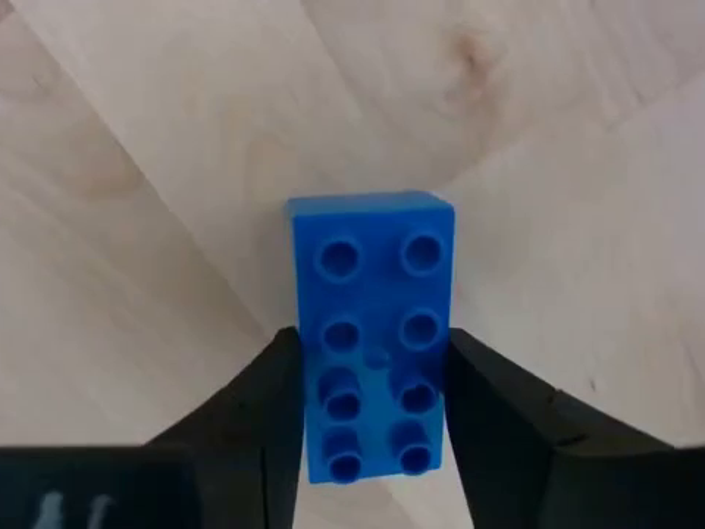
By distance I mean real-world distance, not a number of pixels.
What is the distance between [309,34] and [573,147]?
0.067 m

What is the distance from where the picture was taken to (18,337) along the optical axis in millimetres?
108

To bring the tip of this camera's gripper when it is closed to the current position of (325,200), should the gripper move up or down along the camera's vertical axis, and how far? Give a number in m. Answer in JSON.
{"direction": "up", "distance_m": 0.033}

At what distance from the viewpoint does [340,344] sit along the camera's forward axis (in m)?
0.095

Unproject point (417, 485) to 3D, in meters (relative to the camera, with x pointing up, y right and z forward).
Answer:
(-0.066, 0.019, 0.142)

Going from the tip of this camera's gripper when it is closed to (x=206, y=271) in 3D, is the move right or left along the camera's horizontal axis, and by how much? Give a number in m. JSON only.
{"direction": "left", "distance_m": 0.038}

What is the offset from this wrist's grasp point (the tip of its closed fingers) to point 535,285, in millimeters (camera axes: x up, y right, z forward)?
(13, 44, 17)

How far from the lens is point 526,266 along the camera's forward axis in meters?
0.124

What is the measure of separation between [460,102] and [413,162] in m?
0.017

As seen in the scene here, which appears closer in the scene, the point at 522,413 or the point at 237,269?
the point at 522,413

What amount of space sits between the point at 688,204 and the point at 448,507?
0.356 feet

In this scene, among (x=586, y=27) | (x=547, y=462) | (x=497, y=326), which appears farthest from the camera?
(x=497, y=326)

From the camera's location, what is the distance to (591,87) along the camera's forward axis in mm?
112

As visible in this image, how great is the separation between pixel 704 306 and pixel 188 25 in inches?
5.94

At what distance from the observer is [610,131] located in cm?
11.6

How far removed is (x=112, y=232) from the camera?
0.104 metres

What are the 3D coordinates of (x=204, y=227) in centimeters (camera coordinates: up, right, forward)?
(0.9, -3.4, 10.7)

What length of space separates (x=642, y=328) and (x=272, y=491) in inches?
4.59

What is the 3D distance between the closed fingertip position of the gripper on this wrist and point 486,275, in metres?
0.037

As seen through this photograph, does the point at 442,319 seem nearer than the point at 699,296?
Yes

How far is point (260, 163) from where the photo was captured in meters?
0.105

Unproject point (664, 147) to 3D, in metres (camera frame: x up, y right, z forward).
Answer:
(0.029, 0.076, 0.120)

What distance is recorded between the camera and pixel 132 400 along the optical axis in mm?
118

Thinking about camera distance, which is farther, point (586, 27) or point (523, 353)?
point (523, 353)

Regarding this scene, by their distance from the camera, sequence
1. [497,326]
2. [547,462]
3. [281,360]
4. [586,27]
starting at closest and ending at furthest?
[547,462] → [281,360] → [586,27] → [497,326]

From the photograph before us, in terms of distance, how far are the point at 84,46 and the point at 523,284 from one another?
4.53 inches

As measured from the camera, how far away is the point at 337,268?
0.294 ft
